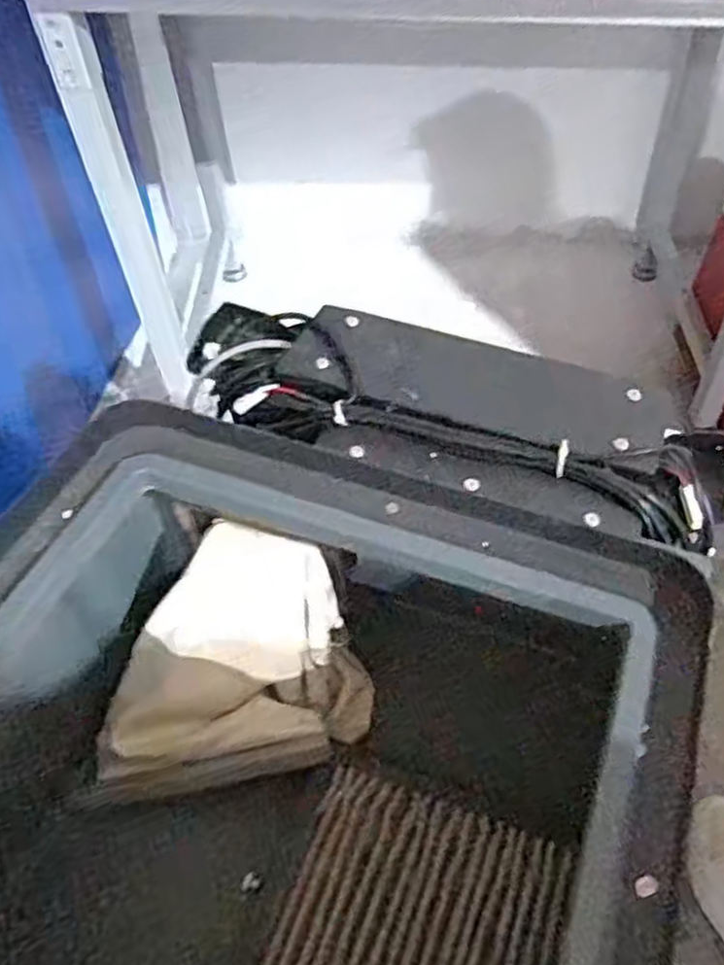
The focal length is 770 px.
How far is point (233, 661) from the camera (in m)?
0.483
